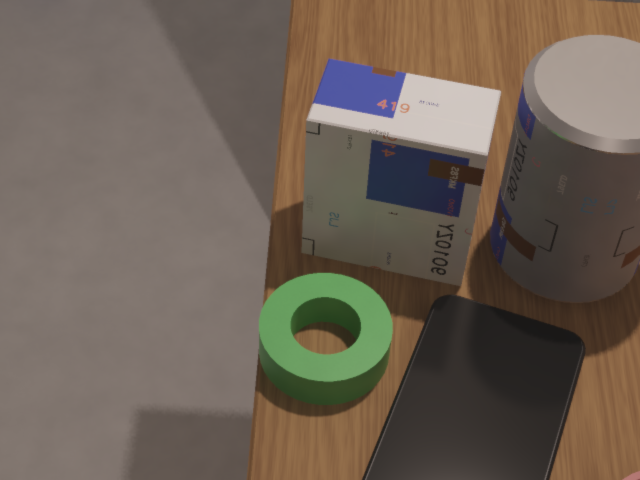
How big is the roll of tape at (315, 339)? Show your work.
Physical span ≈ 5.9 cm
Edge pixels: (259, 339), (391, 339)
Span in the image = 391 − 259 = 132 px
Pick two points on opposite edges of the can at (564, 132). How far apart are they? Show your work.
Physical span ≈ 12.4 cm
Edge pixels: (564, 40), (564, 301)
Span in the image = 301 − 40 = 261 px
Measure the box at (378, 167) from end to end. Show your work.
Physical span ≈ 8.0 cm
Edge pixels: (305, 153), (481, 188)
Span in the image = √((481 − 305)² + (188 − 153)²) = 179 px
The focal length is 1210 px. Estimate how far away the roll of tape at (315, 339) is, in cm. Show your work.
Depth = focal length × physical span / span in the image = 1210 × 5.9 / 132 = 54.1 cm
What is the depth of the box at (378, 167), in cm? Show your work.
Depth = focal length × physical span / span in the image = 1210 × 8.0 / 179 = 54.1 cm
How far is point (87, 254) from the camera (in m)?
1.370
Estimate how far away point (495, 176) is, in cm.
63.4
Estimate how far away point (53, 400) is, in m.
1.243
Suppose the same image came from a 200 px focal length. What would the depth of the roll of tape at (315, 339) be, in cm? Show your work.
Depth = focal length × physical span / span in the image = 200 × 5.9 / 132 = 8.9 cm
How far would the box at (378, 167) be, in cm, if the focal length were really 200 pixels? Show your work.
Depth = focal length × physical span / span in the image = 200 × 8.0 / 179 = 8.9 cm
